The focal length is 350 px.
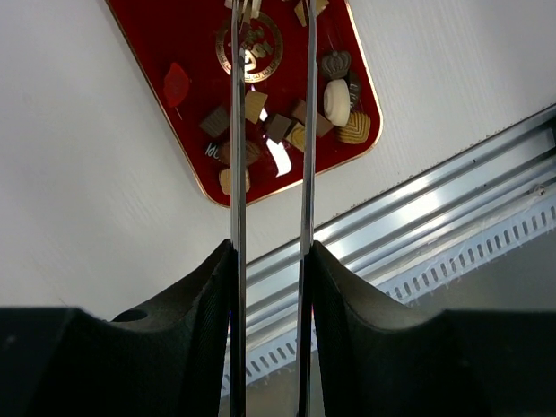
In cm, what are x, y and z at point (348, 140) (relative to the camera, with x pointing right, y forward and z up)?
(6.1, 30.3, 5.9)

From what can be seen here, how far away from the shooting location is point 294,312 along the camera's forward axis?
1.220ft

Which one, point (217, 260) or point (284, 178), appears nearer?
point (217, 260)

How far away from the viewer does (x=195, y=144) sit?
0.30 m

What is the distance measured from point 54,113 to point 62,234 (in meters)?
0.11

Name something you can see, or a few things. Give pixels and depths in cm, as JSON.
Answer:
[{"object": "red tray", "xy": [152, 36], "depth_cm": 27.6}]

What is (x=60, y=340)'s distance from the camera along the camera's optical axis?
3.2 centimetres

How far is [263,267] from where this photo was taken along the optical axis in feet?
1.16

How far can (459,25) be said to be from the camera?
30.2cm

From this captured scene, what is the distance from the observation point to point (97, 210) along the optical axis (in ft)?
1.03

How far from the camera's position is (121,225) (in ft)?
1.06

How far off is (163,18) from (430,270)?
0.35 meters

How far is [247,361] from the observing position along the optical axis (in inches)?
15.10

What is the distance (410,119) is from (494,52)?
0.09 meters

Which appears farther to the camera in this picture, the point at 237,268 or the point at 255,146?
the point at 255,146

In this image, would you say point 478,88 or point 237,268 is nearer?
point 237,268

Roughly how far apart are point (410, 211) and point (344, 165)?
85 mm

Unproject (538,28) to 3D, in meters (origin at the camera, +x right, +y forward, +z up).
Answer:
(0.233, 0.310, 0.161)
